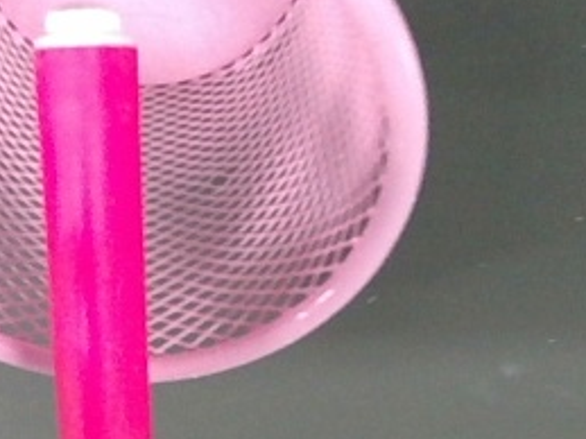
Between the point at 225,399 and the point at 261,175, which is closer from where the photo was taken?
the point at 261,175

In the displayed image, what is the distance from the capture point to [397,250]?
0.864ft

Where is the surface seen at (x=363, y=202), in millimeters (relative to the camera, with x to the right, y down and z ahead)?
(10, -2, 136)

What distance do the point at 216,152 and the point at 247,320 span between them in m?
0.05

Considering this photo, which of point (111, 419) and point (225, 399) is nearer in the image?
point (111, 419)

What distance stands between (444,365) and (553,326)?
3.6 centimetres

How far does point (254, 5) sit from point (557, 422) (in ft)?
0.64

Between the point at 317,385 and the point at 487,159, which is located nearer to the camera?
the point at 487,159

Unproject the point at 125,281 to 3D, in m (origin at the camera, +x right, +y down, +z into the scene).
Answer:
(-0.024, 0.009, 0.122)

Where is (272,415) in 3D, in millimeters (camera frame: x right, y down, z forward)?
(-7, 69, 306)

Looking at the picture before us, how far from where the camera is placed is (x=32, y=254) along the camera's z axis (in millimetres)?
158

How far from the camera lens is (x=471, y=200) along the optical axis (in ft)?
0.83

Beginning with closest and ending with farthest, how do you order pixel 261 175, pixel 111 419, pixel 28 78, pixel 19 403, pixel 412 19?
pixel 111 419 → pixel 261 175 → pixel 28 78 → pixel 412 19 → pixel 19 403

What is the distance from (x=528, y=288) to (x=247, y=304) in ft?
0.49

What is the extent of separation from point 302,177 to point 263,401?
15.9cm

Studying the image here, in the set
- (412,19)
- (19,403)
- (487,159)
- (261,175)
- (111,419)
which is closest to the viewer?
(111,419)

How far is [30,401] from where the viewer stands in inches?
11.54

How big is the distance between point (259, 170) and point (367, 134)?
0.129 ft

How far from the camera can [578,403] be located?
31.3 centimetres

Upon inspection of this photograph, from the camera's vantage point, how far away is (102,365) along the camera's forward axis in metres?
0.12

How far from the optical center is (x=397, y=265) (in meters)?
0.27

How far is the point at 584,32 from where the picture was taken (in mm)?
226

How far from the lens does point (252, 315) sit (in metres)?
0.15
